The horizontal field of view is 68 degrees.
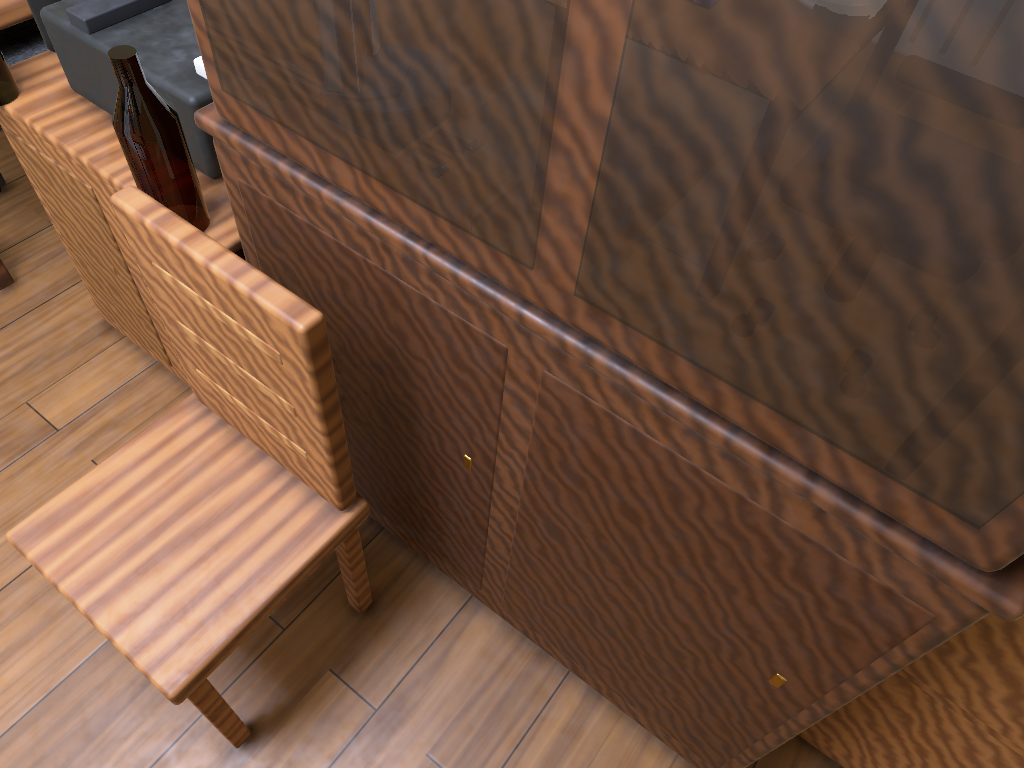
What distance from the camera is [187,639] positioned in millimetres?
1207

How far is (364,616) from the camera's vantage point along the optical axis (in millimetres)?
1734

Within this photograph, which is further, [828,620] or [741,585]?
[741,585]

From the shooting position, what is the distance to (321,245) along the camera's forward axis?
1166 millimetres

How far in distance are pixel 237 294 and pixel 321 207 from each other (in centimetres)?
18.6

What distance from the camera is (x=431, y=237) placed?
3.214 feet

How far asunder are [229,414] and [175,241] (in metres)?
0.440

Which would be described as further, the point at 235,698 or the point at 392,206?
the point at 235,698

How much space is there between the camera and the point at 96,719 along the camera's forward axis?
5.127ft

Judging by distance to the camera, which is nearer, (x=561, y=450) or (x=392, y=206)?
(x=392, y=206)

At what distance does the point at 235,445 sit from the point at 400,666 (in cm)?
62.8

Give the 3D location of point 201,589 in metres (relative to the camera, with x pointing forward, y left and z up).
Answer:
(1.258, 0.517, -0.342)

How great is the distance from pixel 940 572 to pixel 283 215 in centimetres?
100.4

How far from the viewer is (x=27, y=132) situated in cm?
160.3

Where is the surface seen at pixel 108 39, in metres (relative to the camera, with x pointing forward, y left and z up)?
(1.421, 0.759, 0.648)

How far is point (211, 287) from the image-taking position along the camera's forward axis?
1.058 meters

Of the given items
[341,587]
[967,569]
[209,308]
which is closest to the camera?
[967,569]

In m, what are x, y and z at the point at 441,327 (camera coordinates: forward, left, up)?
(1.100, 0.103, 0.082)

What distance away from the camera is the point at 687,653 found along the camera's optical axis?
49.88 inches

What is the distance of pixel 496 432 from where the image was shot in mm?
1196

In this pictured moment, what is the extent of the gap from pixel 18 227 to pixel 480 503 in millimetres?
1947

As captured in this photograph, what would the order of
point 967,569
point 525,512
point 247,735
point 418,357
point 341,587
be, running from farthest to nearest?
point 341,587 > point 247,735 > point 525,512 > point 418,357 > point 967,569

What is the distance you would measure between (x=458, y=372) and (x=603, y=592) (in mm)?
481
